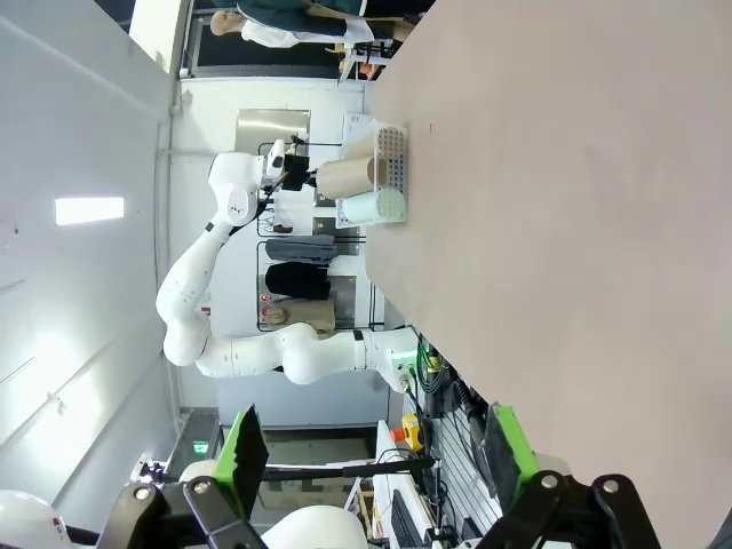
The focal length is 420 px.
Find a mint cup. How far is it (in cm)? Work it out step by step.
Position in the image: (372, 206)
Endpoints: (373, 191), (374, 221)
Apparent size = sqrt((374 - 373)^2 + (221 - 191)^2) = 30 px
True size ≈ 6.1 cm
Distance = focal length * true size / apparent size = 420 * 6.1 / 30 = 85.4 cm
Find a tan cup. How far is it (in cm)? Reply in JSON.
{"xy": [344, 174], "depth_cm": 83.2}
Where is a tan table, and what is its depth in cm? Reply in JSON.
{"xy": [572, 229], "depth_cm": 31.6}
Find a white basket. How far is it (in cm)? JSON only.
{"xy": [389, 160], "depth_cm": 79.9}
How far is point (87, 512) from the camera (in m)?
1.943
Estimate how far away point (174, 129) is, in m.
3.662
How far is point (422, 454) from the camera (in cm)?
105.2
